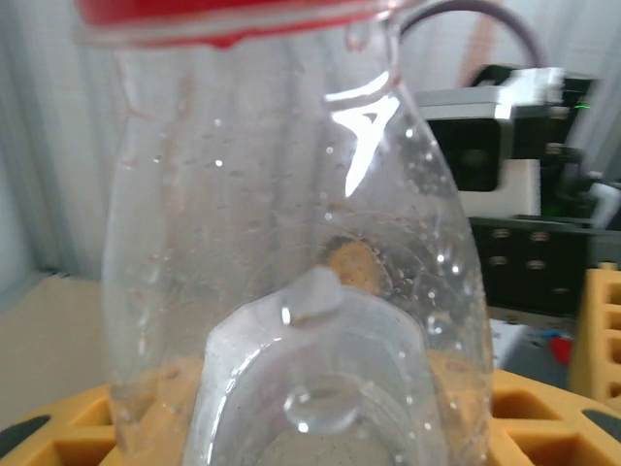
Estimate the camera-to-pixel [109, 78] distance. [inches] 25.5
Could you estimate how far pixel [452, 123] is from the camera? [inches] 6.3
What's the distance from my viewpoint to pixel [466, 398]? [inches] 2.7
